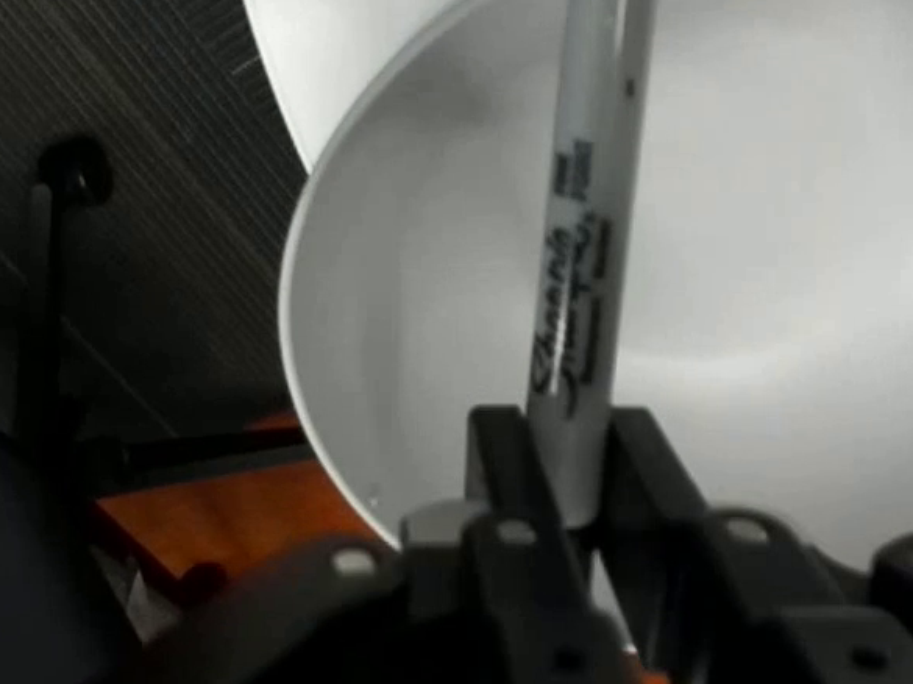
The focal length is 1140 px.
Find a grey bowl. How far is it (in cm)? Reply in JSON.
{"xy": [902, 261], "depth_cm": 25.7}
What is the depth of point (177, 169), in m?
1.12
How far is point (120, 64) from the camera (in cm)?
106.5
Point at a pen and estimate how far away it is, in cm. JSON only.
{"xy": [590, 181], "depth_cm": 16.4}
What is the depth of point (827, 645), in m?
0.10
